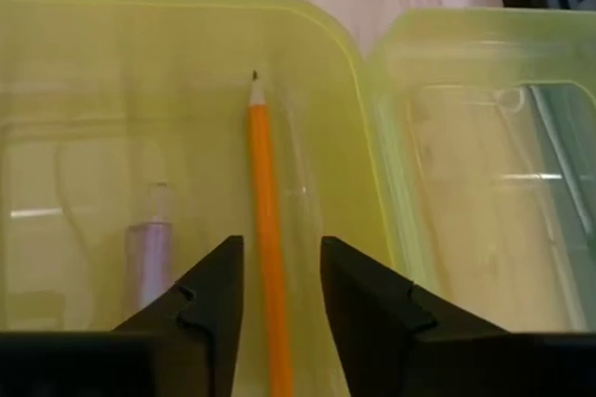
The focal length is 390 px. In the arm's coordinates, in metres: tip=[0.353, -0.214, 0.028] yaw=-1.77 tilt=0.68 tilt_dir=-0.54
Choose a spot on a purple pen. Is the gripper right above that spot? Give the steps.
Purple pen: at (151, 254)
Going straight down, the gripper lands at: (264, 257)
Gap right in the picture ≈ -0.037 m
Gap up in the picture ≈ 0.000 m
Picture right, in the arm's axes = (cos(yaw), sin(yaw)) = (cos(-1.77), sin(-1.77)) = (-0.198, -0.980)
Picture up, in the arm's axes = (-sin(yaw), cos(yaw)) = (0.980, -0.198)
Move = gap right × picture right + gap up × picture up = -0.037 × (-0.198, -0.980) + 0.000 × (0.980, -0.198) = (0.007, 0.036) m
New position = tip + move = (0.353, -0.214) + (0.007, 0.036) = (0.360, -0.178) m
Distance to move = √(0.007² + 0.036²) = 0.037 m
Lined up (within 0.02 m)? 0.037 ≥ 0.02, so no
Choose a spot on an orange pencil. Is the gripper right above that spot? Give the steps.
Orange pencil: at (261, 172)
Going straight down, the gripper lands at: (264, 257)
Gap right in the picture ≈ -0.002 m
Gap up in the picture ≈ 0.028 m
Picture right, in the arm's axes = (cos(yaw), sin(yaw)) = (cos(-1.77), sin(-1.77)) = (-0.198, -0.980)
Picture up, in the arm's axes = (-sin(yaw), cos(yaw)) = (0.980, -0.198)
Move = gap right × picture right + gap up × picture up = -0.002 × (-0.198, -0.980) + 0.028 × (0.980, -0.198) = (0.028, -0.004) m
New position = tip + move = (0.353, -0.214) + (0.028, -0.004) = (0.381, -0.218) m
Distance to move = √(0.028² + (-0.004)²) = 0.028 m
Lined up (within 0.02 m)? 0.028 ≥ 0.02, so no
